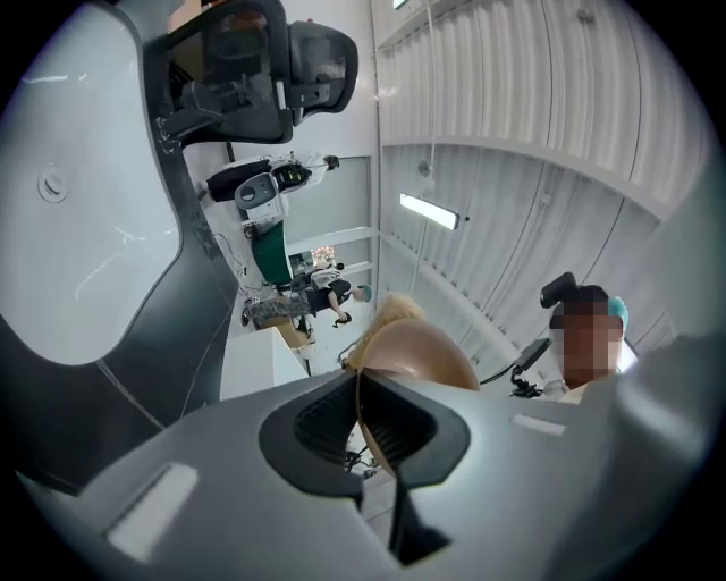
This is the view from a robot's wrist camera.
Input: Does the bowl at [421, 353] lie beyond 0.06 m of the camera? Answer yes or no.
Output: yes
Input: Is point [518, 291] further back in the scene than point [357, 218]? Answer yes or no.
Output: no
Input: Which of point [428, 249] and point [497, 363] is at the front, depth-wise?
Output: point [497, 363]
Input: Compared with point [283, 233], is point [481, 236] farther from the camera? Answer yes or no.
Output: no
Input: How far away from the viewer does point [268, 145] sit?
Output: roughly 2.16 m
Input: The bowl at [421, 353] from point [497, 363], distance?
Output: roughly 2.69 m
